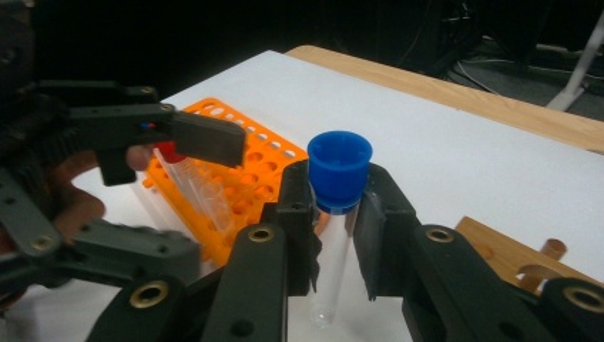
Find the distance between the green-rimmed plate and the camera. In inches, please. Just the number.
not in view
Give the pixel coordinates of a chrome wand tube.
not found
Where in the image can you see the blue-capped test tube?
<332, 241>
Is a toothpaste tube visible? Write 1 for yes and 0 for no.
0
